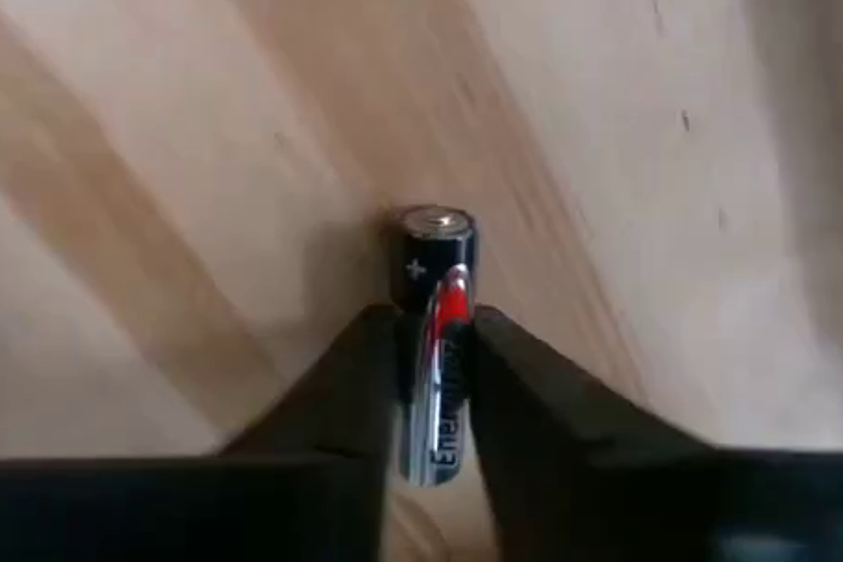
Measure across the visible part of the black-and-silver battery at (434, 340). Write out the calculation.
Actual size ~ 4.5 cm
Edges: (434, 206), (434, 485)
Apparent size = 485 - 206 = 279 px
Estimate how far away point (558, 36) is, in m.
0.090
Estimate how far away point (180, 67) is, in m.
0.082
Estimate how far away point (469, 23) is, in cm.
8.7
